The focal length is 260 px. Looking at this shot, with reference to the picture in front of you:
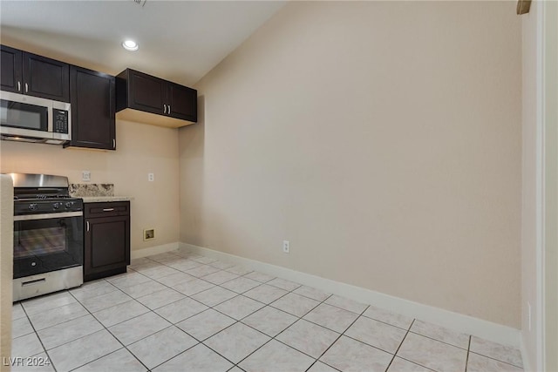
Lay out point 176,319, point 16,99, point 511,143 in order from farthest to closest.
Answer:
point 16,99 → point 176,319 → point 511,143

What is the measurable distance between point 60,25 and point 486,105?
3.53 meters

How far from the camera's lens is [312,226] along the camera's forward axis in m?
2.53

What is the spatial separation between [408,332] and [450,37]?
205 centimetres

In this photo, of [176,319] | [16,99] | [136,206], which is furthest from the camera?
[136,206]

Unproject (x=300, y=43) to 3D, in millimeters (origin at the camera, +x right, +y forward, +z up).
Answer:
(213, 2596, 1416)

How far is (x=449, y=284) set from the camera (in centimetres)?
183

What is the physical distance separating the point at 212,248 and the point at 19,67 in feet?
8.73

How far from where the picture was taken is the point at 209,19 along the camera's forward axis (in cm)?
272

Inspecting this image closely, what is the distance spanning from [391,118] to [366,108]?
8.9 inches

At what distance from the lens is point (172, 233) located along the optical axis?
3904 millimetres

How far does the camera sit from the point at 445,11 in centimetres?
183

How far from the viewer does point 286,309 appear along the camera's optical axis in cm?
208

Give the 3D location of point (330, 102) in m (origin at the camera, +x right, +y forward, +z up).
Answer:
(0.47, 2.38, 0.77)

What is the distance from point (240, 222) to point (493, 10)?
9.28 feet

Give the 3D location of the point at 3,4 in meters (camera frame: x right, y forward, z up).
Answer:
(-2.22, 2.10, 1.46)

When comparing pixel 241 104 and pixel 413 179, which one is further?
pixel 241 104

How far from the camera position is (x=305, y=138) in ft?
8.38

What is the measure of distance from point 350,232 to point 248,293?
1087 mm

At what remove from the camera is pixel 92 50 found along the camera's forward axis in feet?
8.97

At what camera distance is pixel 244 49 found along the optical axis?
3.10m

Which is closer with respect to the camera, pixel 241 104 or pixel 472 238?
pixel 472 238

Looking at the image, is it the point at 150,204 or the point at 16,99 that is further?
the point at 150,204
